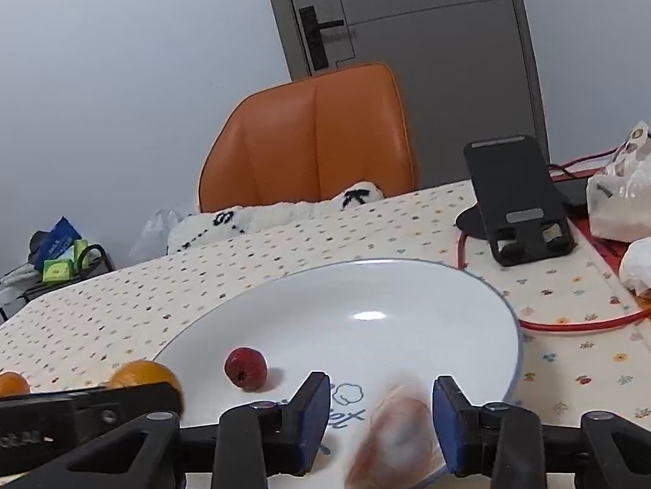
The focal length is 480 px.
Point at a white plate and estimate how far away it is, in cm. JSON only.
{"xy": [374, 326], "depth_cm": 29.0}
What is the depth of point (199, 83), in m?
1.602
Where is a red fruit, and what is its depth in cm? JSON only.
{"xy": [243, 366], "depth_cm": 26.2}
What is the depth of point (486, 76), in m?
1.624
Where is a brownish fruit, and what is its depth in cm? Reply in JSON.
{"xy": [10, 383], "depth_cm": 29.1}
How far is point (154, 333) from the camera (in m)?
0.382
